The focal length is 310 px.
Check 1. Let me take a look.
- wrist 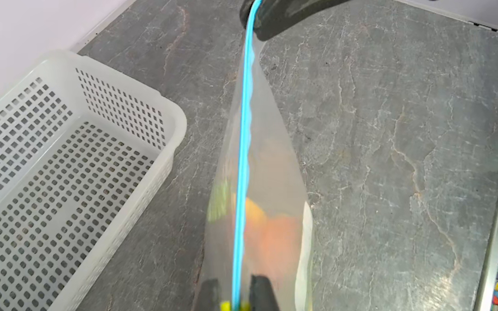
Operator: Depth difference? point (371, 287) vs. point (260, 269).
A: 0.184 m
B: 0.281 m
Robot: A
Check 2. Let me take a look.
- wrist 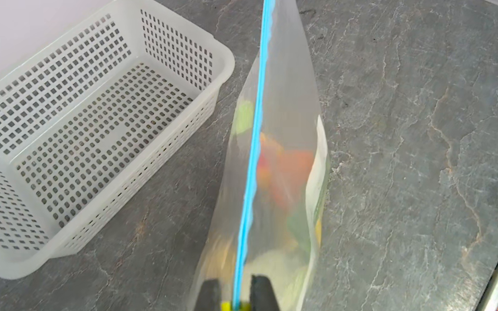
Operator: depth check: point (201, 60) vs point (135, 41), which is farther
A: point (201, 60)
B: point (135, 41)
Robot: B
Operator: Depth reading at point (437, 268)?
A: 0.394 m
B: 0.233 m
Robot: A
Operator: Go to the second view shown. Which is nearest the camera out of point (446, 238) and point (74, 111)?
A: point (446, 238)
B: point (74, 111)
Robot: A
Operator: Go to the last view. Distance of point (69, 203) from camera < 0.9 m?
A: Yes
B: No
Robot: A
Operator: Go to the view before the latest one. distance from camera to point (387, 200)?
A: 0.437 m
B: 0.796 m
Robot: A
